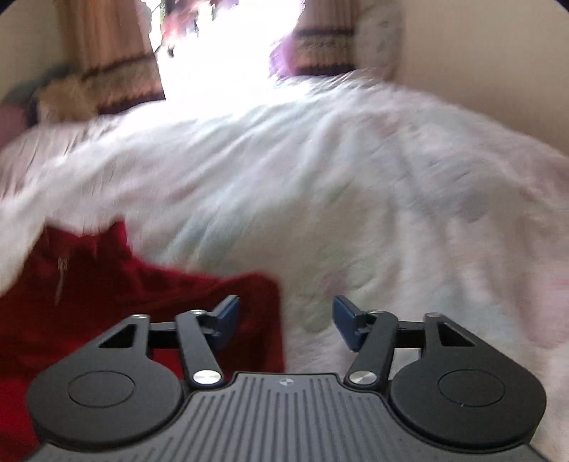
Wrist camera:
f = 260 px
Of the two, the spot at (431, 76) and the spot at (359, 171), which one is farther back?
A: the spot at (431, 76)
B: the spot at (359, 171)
A
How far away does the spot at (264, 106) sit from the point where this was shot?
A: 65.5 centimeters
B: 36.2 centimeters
A
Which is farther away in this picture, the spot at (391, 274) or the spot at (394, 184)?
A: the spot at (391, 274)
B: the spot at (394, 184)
B
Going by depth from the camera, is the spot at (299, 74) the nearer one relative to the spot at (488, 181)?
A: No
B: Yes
A
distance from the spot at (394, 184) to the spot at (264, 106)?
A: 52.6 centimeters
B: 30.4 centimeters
A
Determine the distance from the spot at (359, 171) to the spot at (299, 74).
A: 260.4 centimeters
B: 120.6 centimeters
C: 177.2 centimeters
C
